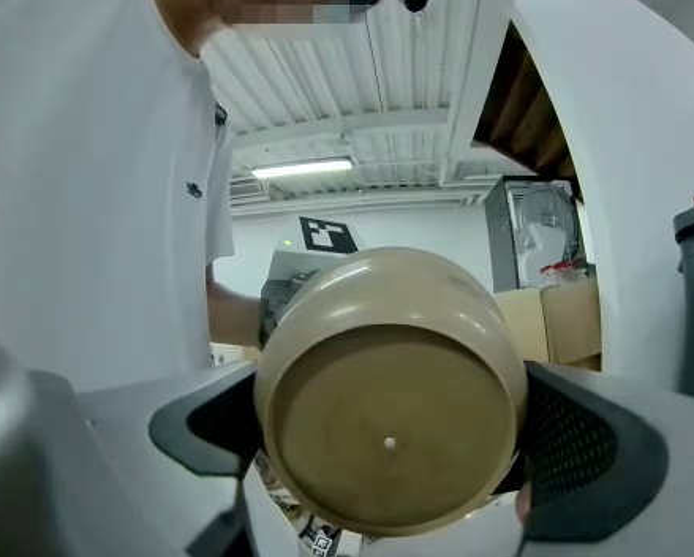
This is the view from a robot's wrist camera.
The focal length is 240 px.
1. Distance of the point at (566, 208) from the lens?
about 117.3 centimetres
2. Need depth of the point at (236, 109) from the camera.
about 202.7 centimetres
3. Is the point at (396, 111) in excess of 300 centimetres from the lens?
no
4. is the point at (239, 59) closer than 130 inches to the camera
yes
